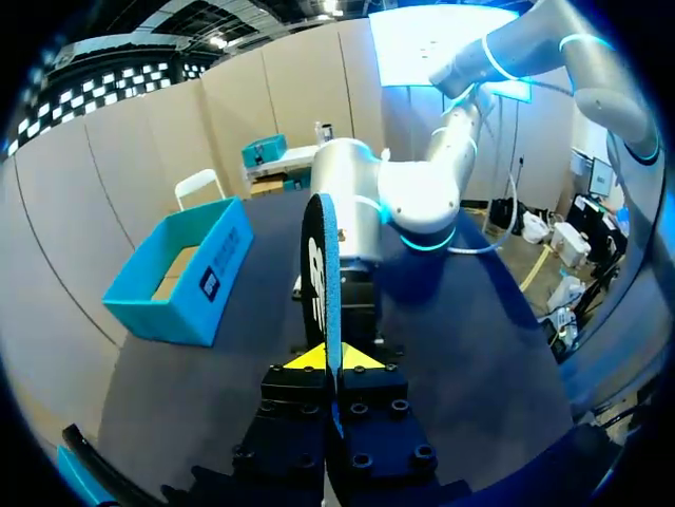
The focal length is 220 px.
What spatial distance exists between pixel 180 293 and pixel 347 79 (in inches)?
76.78

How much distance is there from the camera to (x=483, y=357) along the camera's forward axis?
27.8 cm

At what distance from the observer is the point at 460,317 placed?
0.345 meters

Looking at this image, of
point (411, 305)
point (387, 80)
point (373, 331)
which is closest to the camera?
point (373, 331)

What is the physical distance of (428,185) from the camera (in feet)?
0.802

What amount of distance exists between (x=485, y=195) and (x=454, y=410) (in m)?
2.293

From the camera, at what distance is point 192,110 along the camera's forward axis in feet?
5.476

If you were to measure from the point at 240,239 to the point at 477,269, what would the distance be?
1.905 feet

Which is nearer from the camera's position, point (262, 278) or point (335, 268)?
point (335, 268)

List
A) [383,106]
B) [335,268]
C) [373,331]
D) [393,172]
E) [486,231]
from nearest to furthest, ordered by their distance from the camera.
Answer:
[335,268], [373,331], [393,172], [383,106], [486,231]

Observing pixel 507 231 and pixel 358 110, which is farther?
pixel 358 110

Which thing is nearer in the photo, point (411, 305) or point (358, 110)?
point (411, 305)

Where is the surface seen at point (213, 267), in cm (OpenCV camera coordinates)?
(-25.2, 1.8, 41.4)

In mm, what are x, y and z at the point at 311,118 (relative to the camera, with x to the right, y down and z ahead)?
(-213, -1265, 1730)

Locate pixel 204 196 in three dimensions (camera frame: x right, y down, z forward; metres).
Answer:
(-1.493, -0.704, 2.162)

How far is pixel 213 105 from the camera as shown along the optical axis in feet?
5.748

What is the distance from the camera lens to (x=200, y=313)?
350 mm

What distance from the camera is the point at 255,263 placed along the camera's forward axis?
539 millimetres

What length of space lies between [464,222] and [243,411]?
678 mm

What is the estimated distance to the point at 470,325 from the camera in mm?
328

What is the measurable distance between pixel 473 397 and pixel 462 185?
339 millimetres

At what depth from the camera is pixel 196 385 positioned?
0.983 ft

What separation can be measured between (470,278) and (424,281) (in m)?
0.107
